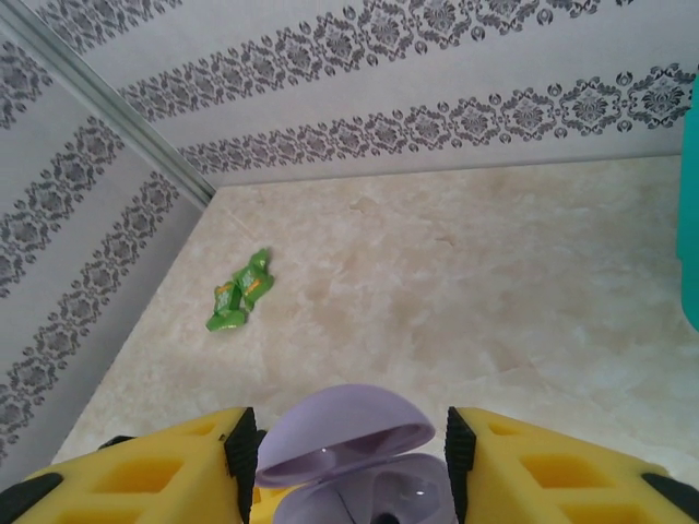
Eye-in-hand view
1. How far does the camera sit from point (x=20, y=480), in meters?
0.650 meters
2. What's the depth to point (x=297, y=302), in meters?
0.577 meters
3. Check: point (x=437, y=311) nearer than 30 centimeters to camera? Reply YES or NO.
NO
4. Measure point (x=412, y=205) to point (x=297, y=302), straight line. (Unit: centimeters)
20.1 centimeters
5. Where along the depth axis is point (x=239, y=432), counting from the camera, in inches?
3.2 inches
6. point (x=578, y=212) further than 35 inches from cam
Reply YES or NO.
NO
